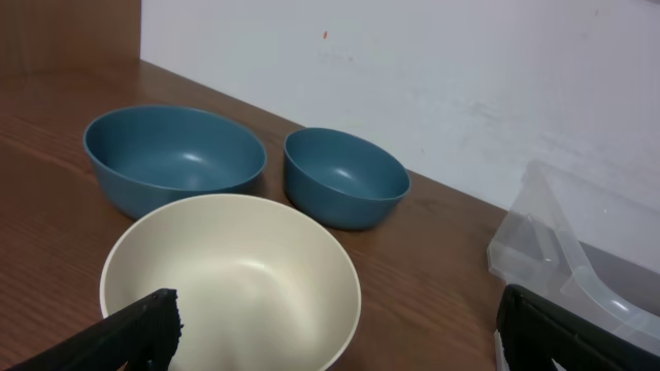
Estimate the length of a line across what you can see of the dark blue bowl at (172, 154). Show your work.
Physical size: about 16.0 cm
Edges: (94, 172), (252, 133)
Size in pixels = sqrt((252 - 94)^2 + (172 - 133)^2) = 163 px
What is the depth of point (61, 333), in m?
0.22
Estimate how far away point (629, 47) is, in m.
0.45
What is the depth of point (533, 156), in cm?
54.5
